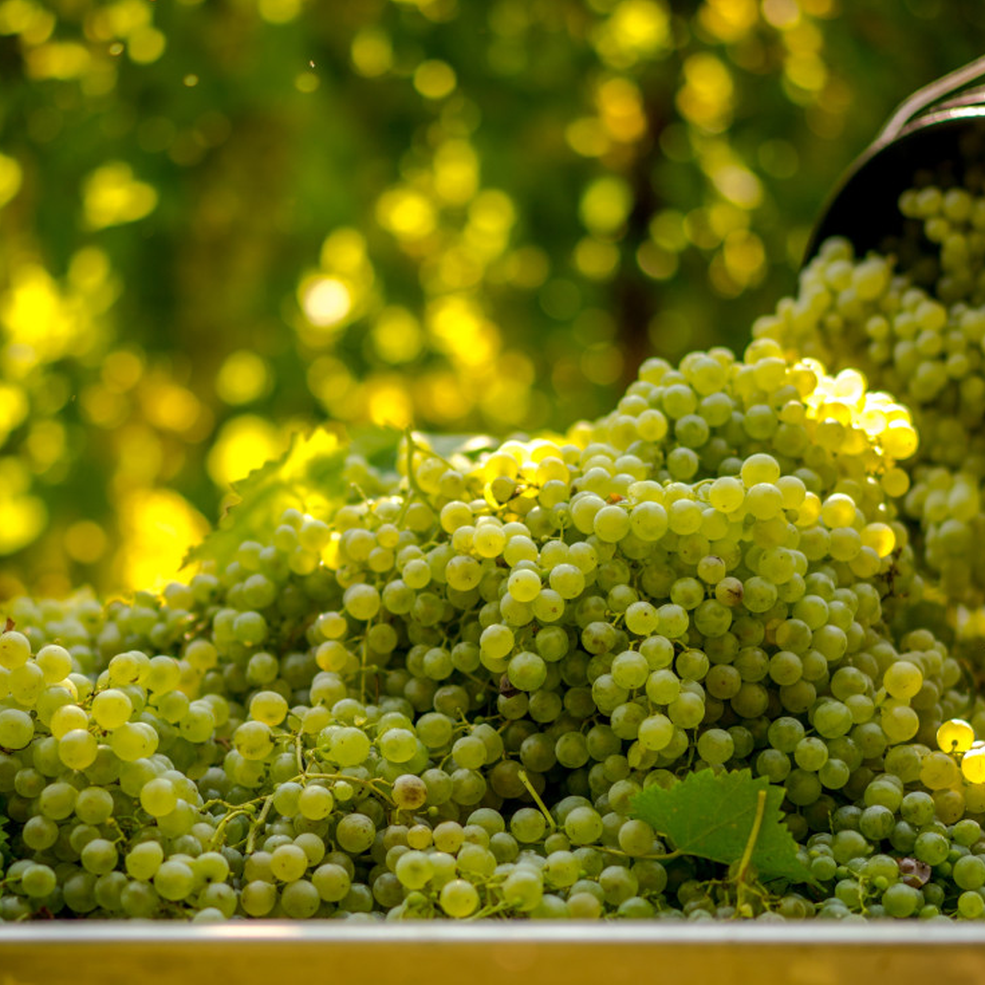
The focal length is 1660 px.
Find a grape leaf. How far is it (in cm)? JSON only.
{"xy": [296, 485], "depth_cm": 80.3}
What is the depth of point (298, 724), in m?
0.645
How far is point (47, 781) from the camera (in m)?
0.599
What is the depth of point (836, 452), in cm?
73.4
